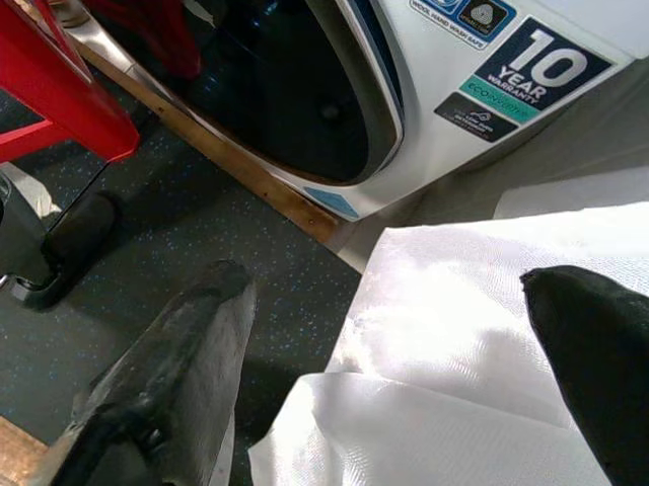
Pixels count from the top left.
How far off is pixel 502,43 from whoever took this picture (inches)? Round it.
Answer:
roughly 8 inches
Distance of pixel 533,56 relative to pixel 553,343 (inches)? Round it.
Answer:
roughly 7 inches
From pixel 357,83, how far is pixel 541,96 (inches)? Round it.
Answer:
roughly 4 inches
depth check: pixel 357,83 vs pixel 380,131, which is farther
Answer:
pixel 380,131
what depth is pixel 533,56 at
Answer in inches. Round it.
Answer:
roughly 8 inches
